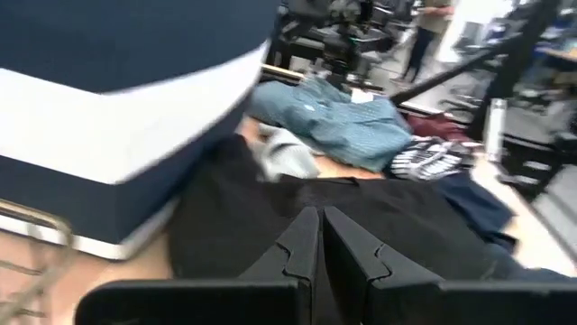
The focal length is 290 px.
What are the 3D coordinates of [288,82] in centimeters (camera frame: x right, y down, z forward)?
(-0.4, -21.2, 75.0)

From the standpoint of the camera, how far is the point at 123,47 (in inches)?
5.69

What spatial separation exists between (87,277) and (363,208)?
0.820 ft

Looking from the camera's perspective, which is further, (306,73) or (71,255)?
(306,73)

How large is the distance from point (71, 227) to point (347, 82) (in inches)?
26.06

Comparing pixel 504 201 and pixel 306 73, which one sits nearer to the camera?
pixel 504 201

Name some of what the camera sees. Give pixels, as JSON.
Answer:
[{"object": "black cloth", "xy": [361, 217]}]

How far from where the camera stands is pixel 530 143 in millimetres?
736

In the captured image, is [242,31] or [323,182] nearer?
[242,31]

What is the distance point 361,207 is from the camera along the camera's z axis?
0.300 m

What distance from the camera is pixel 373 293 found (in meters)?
0.057

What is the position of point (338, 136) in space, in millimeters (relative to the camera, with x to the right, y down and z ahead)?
(76, -45, 465)

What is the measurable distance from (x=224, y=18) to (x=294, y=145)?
22.6cm

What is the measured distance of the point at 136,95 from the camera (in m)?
0.167

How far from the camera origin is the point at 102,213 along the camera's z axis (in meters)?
0.206

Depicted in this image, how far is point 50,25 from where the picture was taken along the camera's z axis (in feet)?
0.431

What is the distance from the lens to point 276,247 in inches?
2.87

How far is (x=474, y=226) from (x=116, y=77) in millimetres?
419
